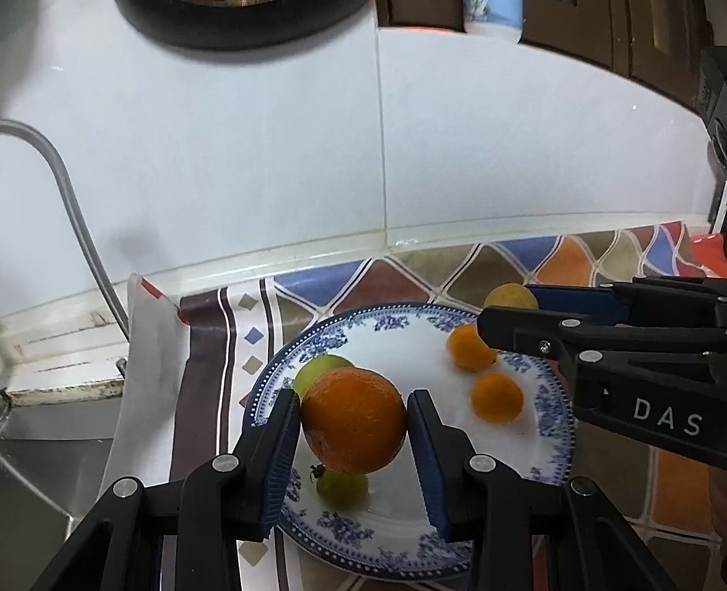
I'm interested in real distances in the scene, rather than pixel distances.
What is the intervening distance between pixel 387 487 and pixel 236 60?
309mm

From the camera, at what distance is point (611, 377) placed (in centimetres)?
6.6

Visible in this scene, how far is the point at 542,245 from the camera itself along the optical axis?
0.328m

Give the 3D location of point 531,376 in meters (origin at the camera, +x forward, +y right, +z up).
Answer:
(0.227, 0.123, -0.058)

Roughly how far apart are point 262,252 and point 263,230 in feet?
0.069

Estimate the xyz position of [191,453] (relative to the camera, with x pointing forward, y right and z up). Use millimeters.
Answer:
(195, -116, -105)

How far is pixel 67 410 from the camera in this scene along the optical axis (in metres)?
0.235

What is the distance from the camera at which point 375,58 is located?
0.229 meters

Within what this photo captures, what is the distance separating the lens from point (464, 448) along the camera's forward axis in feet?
0.273

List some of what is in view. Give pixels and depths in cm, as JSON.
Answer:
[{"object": "plate", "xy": [554, 435], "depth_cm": 18.3}, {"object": "orange", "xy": [355, 421], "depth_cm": 10.4}]

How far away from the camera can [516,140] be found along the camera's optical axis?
0.293m

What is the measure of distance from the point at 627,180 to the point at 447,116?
0.946 feet

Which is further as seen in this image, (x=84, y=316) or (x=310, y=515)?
(x=84, y=316)

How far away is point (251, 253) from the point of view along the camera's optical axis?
30.1 centimetres

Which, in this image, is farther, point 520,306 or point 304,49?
point 304,49

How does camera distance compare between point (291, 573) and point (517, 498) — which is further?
point (291, 573)

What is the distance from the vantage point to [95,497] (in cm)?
17.4

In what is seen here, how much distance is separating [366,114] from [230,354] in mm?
229
